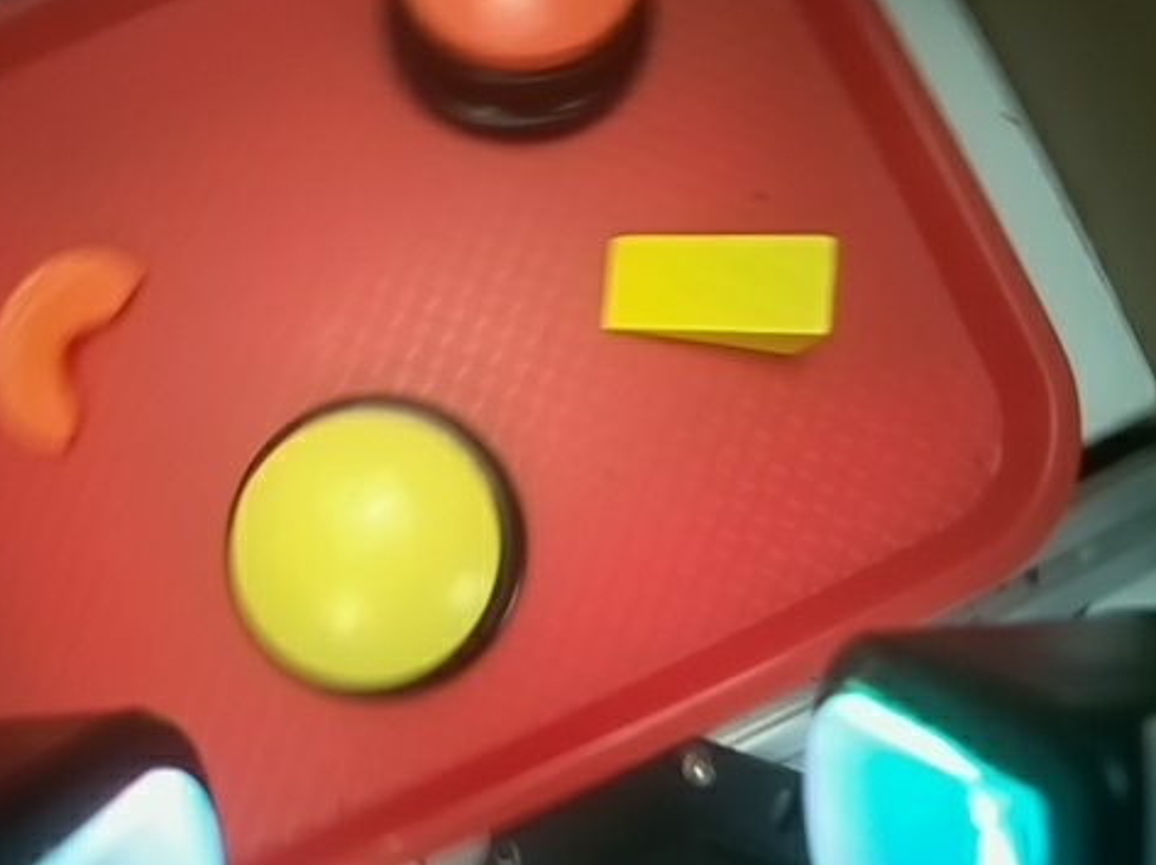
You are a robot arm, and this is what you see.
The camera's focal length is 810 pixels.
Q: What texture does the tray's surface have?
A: Fine raised crosshatch texture
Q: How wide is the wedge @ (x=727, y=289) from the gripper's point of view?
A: approx. 0.033 metres
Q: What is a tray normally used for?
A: Carrying or holding items
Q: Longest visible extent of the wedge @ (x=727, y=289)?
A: approx. 0.069 metres
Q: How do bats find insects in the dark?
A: Many bats use echolocation, listening for echoes of their calls.
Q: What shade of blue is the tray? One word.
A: Red
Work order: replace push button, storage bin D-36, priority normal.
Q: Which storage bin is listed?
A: The storage bin listed is D-36.
